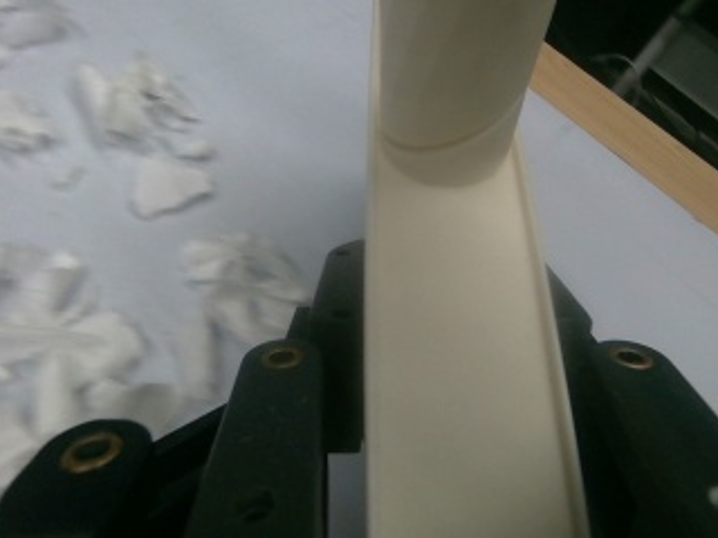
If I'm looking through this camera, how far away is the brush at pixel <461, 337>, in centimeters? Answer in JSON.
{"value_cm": 7.6}
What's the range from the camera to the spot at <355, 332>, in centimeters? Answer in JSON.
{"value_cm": 8.2}
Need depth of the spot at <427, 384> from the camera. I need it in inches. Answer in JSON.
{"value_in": 2.8}
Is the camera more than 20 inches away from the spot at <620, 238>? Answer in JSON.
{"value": false}
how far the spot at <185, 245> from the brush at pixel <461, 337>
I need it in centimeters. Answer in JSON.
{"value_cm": 10.9}
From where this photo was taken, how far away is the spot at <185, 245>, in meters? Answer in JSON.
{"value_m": 0.157}
